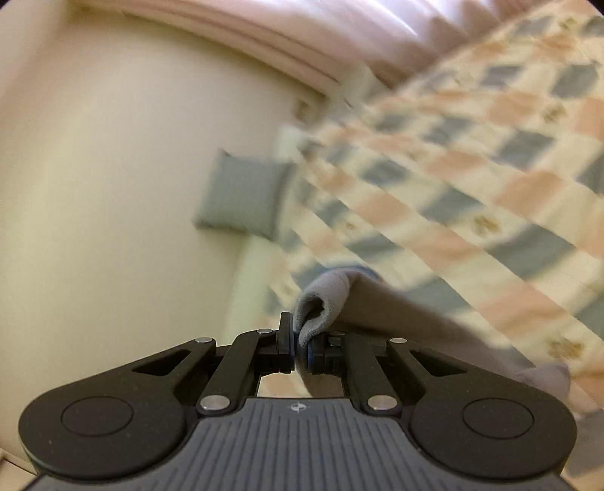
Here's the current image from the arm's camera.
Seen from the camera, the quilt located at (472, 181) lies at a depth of 2.1 ft.
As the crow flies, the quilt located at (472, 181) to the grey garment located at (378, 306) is 2.3 ft.
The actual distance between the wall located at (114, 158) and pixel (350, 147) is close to 3.9 ft.
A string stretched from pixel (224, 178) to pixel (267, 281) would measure 1.9 ft.
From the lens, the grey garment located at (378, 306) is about 0.4 ft away.
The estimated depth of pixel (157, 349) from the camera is 4.0 ft.
